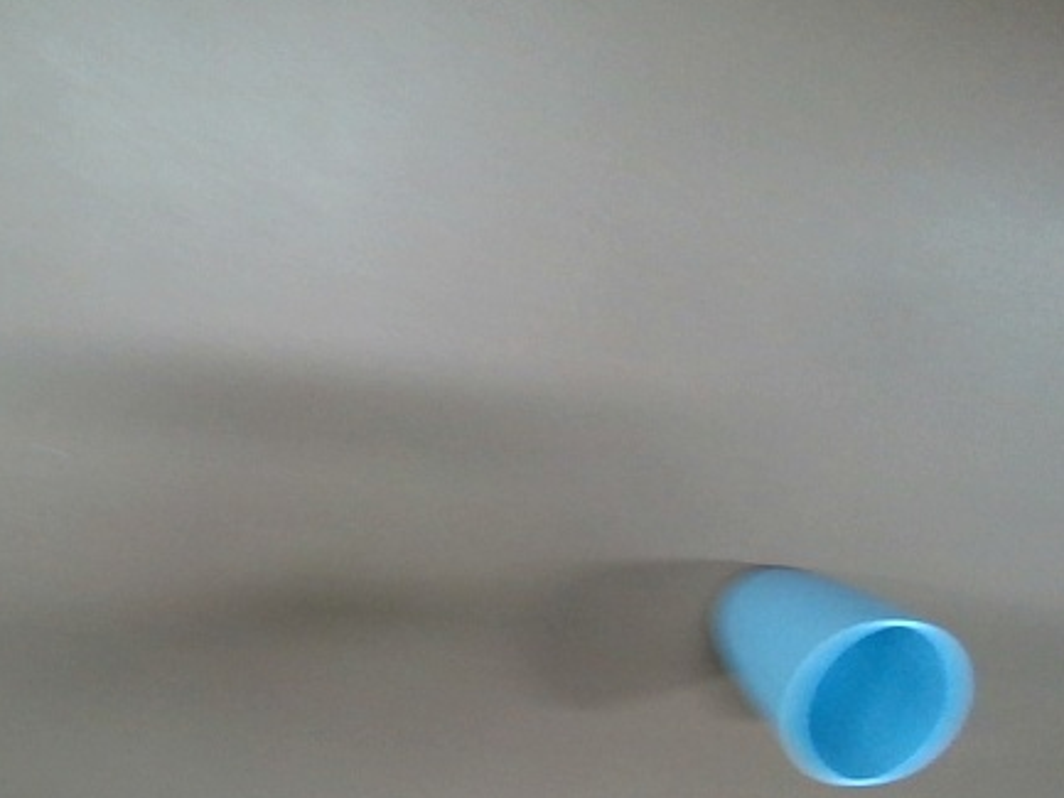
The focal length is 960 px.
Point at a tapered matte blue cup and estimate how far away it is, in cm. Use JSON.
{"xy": [863, 691], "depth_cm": 47.1}
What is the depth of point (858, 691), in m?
0.47
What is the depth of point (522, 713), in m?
0.51
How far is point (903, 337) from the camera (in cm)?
47.0
